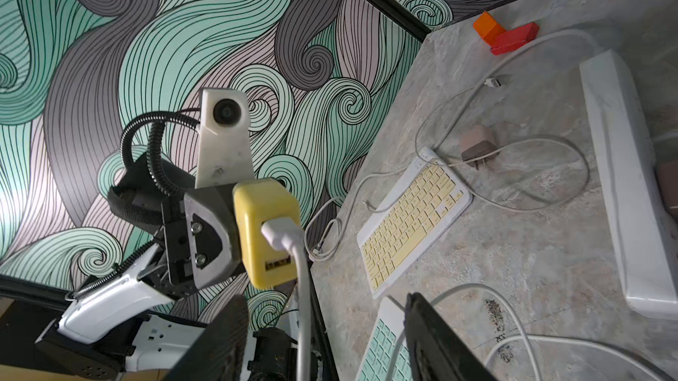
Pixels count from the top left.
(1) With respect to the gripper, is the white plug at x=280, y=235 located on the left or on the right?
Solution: Left.
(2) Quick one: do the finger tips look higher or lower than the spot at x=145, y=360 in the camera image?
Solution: Higher.
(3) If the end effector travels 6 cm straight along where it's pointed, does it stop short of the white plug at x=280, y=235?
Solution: No.
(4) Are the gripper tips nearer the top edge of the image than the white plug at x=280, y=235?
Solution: No.
